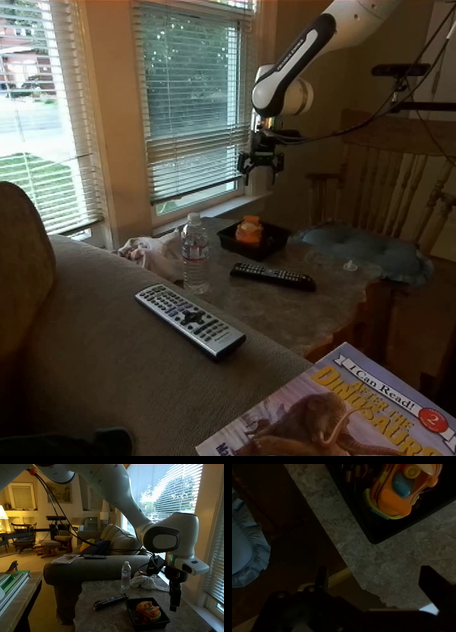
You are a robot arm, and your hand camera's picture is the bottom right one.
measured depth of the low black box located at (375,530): 28.5 cm.
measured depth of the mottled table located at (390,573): 35.3 cm.
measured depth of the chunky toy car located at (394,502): 22.7 cm.
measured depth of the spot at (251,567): 45.9 cm.
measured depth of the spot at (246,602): 101.9 cm.
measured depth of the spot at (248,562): 45.0 cm.
